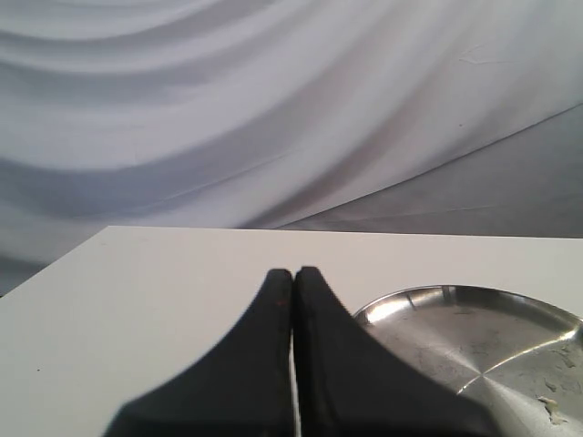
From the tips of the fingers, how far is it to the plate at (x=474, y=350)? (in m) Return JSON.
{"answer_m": 0.378}
